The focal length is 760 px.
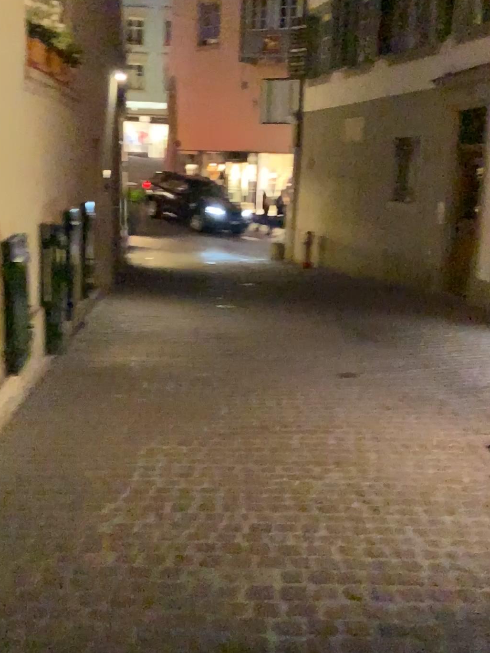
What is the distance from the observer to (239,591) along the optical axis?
272cm

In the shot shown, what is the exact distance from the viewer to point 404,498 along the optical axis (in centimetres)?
366

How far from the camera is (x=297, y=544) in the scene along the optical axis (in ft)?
10.2

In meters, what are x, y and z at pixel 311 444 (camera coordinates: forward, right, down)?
(4.39, 0.39, 0.69)

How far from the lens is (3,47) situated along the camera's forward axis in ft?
14.3

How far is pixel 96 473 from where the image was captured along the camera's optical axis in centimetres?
381

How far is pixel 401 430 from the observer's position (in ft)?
15.5

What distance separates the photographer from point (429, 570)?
2.94 metres

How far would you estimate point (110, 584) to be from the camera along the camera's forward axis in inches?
107

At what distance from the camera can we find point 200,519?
10.9 ft

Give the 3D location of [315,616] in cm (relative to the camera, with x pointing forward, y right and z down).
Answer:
(258, 24, 99)
